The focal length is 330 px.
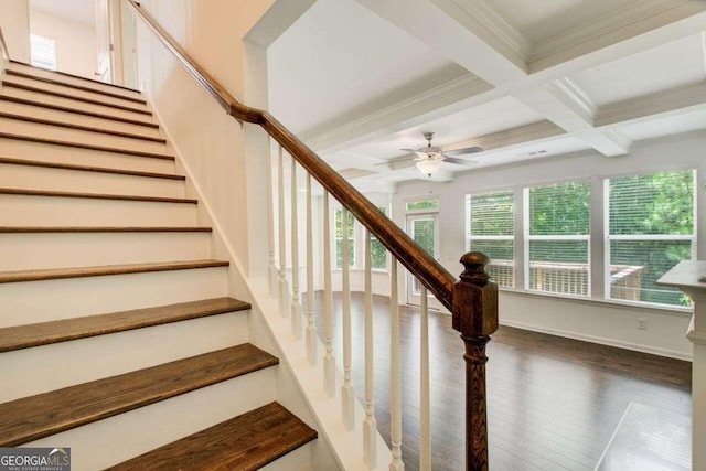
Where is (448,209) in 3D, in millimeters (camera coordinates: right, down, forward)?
(1881, -522, 6570)

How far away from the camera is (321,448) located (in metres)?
1.10

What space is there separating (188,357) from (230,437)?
37 cm

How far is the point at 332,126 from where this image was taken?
3781 millimetres

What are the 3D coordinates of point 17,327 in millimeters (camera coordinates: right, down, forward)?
(-1153, 314, 1144)

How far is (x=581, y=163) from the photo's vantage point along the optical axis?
4.80 metres

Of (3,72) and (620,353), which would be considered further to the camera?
(620,353)

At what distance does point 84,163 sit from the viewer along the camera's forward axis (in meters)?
1.99

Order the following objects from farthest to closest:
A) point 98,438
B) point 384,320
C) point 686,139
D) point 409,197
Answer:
1. point 409,197
2. point 384,320
3. point 686,139
4. point 98,438

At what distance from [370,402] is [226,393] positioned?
0.52m

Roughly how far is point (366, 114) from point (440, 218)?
3848 mm

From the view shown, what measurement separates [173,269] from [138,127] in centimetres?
169

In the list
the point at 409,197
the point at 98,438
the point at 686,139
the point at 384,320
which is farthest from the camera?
the point at 409,197

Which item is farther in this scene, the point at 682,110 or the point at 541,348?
the point at 541,348

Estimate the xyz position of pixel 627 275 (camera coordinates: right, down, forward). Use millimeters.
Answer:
(3647, 528, 4434)

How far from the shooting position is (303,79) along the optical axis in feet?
9.21

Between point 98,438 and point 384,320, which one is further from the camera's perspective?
point 384,320

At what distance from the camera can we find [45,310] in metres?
1.22

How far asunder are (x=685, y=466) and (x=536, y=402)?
3.23 feet

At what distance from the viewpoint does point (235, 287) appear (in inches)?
62.8

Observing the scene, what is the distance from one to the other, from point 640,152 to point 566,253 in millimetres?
1588

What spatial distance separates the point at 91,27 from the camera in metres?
6.05

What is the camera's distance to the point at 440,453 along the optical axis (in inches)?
91.5
